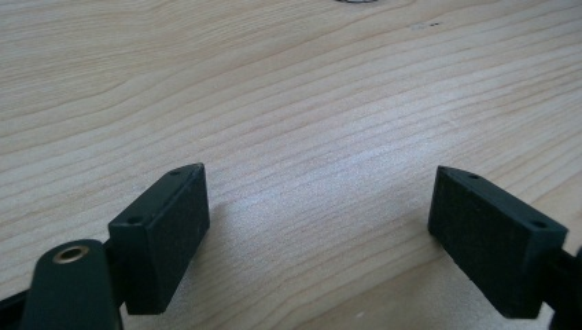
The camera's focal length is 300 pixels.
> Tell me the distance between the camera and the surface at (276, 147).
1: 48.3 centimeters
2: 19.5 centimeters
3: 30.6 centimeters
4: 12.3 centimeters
4
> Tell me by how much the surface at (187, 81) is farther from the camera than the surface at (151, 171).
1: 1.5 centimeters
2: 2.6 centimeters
2
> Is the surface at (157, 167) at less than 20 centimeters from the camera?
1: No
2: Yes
2
